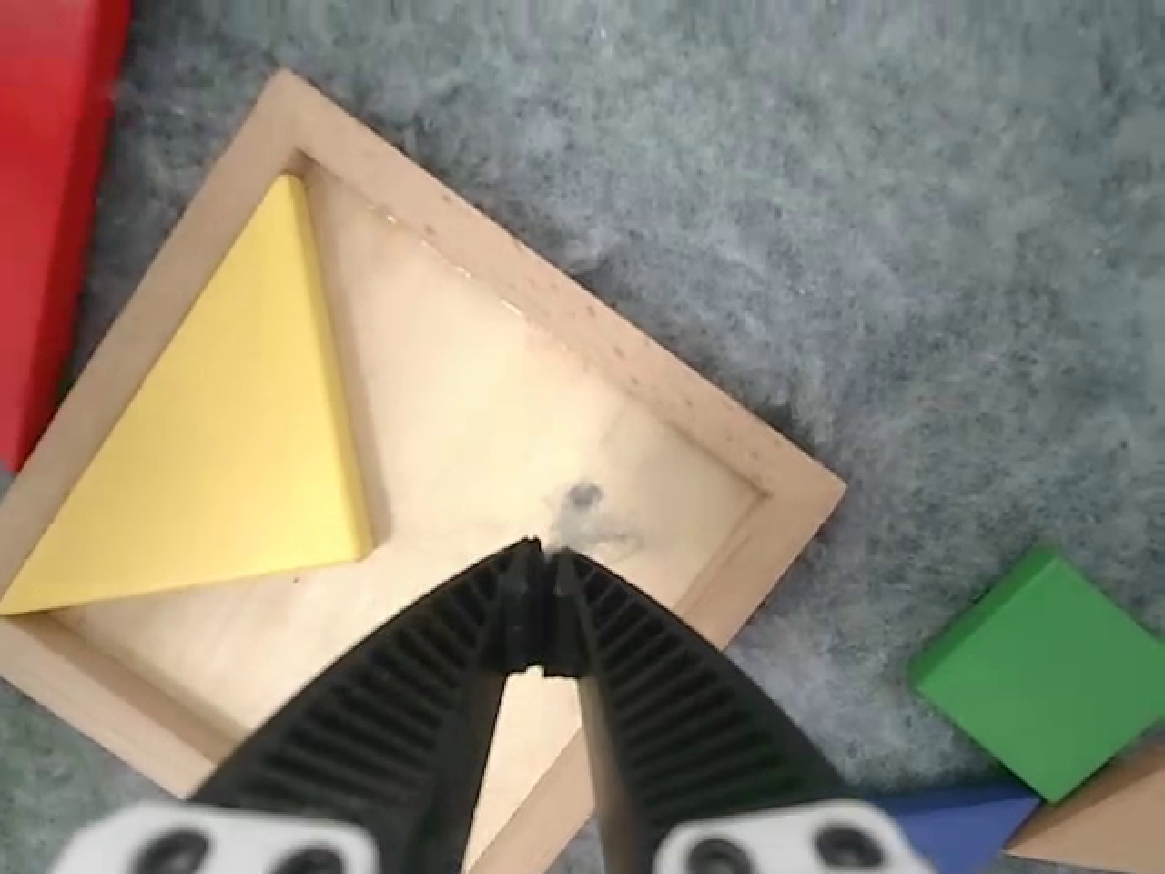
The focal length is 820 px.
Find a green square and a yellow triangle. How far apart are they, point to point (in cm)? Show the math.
Green square: at (1047, 676), depth ≈ 15.1 cm
Yellow triangle: at (237, 439), depth ≈ 14.4 cm
Offset in the image plane ≈ 15.2 cm
Depth offset = 15.1 - 14.4 = 0.7 cm
Distance = sqrt(offset in the image plane^2 + depth offset^2) = sqrt(15.2^2 + 0.7^2) = 15.2 cm
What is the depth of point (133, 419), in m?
0.146
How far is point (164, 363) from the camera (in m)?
0.145
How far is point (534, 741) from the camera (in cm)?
16.1
